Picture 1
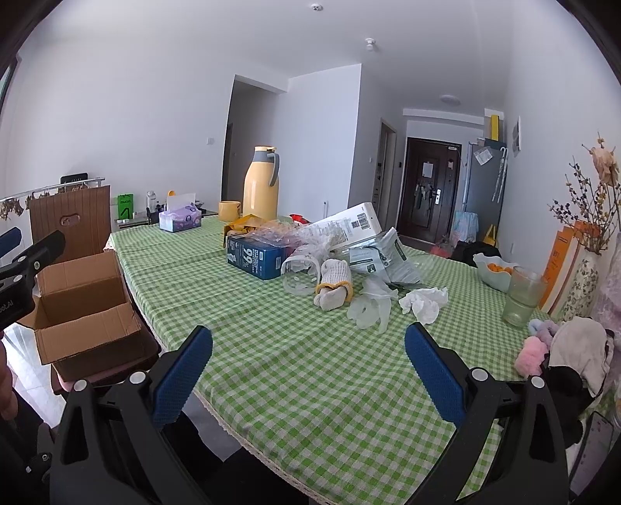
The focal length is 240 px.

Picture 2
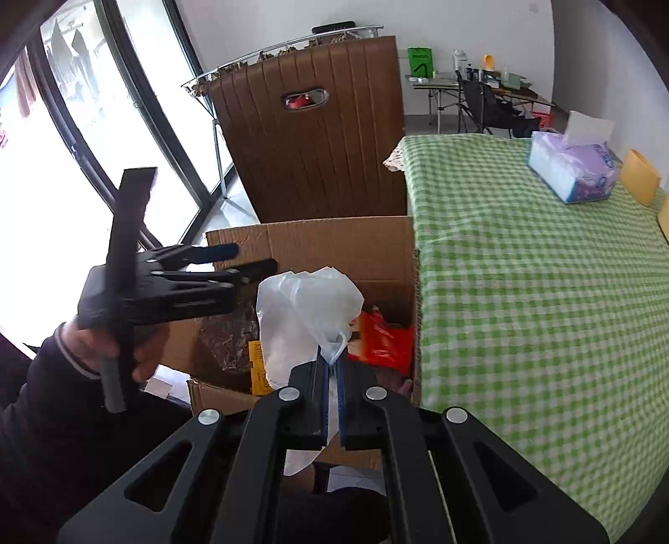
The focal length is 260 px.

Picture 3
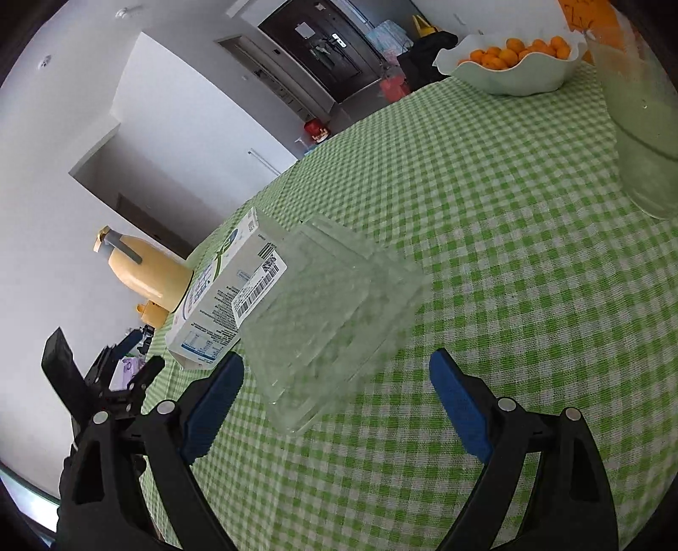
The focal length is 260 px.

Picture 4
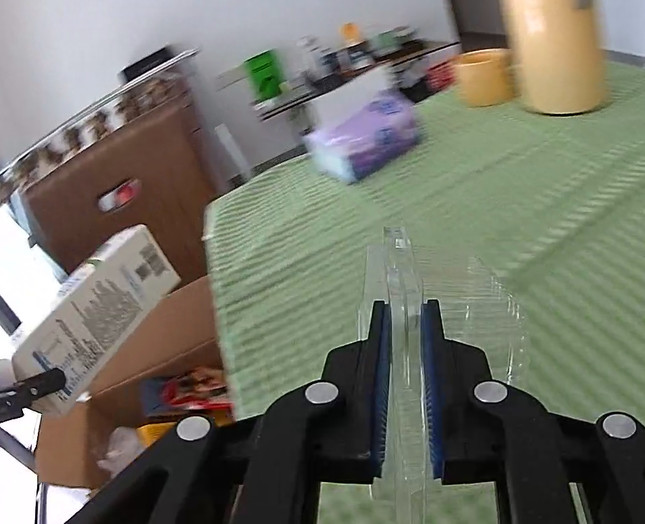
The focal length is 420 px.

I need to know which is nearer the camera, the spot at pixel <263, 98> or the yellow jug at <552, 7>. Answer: The yellow jug at <552, 7>.
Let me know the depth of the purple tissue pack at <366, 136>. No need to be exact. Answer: Approximately 53cm.
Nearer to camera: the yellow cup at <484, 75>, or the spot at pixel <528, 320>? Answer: The spot at pixel <528, 320>.
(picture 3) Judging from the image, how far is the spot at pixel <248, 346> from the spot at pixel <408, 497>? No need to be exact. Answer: Approximately 14cm.
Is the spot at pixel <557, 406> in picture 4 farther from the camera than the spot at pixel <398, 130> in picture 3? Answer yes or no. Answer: No.
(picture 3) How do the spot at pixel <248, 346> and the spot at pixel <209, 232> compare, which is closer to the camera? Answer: The spot at pixel <248, 346>.
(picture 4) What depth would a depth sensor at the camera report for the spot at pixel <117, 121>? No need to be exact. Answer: Approximately 184cm.
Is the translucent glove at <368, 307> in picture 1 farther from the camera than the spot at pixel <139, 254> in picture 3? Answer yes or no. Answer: No.
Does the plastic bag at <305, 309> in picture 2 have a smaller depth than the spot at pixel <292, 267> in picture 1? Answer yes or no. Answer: Yes.
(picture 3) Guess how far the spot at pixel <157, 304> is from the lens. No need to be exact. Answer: Approximately 62cm.
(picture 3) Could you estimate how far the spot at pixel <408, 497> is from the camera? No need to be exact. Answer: Approximately 10cm.
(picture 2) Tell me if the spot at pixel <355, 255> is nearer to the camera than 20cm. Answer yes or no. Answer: No.
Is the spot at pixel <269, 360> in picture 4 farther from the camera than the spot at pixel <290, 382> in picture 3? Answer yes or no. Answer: Yes.
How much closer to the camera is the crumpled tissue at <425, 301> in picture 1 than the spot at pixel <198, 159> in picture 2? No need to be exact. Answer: 129cm.
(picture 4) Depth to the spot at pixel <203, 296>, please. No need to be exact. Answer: Approximately 54cm.
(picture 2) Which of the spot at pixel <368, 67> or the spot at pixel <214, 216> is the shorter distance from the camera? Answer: The spot at pixel <368, 67>.
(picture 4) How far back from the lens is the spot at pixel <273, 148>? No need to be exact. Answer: Approximately 261cm.
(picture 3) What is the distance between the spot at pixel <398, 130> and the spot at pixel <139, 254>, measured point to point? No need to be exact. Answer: Approximately 65cm.
